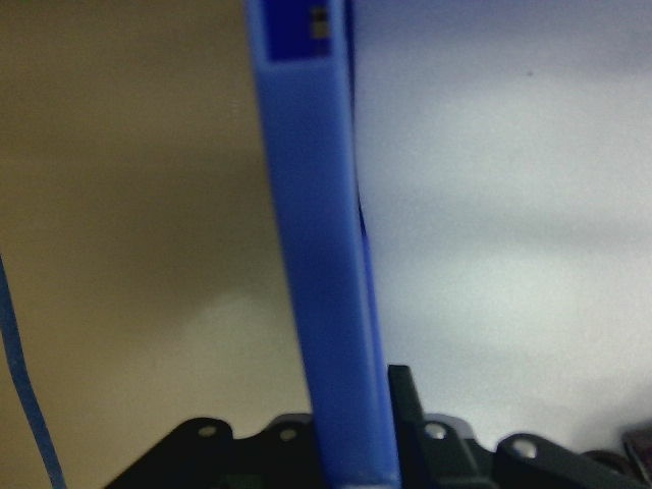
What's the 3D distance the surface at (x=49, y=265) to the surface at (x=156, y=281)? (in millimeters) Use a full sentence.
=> From the surface at (x=49, y=265) to the surface at (x=156, y=281) it is 52 millimeters.
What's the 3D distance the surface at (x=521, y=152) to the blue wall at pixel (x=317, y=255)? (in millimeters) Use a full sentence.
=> From the surface at (x=521, y=152) to the blue wall at pixel (x=317, y=255) it is 140 millimeters.
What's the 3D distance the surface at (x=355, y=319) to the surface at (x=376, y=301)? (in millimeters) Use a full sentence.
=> From the surface at (x=355, y=319) to the surface at (x=376, y=301) it is 129 millimeters.
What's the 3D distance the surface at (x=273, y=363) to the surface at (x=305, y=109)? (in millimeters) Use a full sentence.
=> From the surface at (x=273, y=363) to the surface at (x=305, y=109) it is 186 millimeters.
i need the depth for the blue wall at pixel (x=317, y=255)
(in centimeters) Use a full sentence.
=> Relative to the camera, the blue wall at pixel (x=317, y=255) sits at a depth of 9.6 centimeters.
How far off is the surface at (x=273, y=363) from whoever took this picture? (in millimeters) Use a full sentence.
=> The surface at (x=273, y=363) has a depth from the camera of 249 millimeters.
